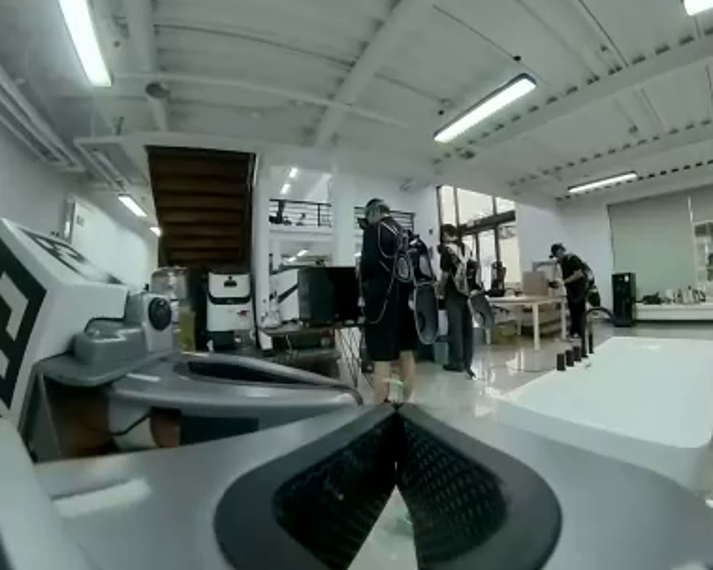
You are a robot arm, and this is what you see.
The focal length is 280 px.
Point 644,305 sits 3.62 meters from the camera.
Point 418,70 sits 1.98 meters from the camera.
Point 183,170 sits 3.17 meters from the camera.
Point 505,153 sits 3.37 meters from the camera.
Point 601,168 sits 3.07 meters from the camera.
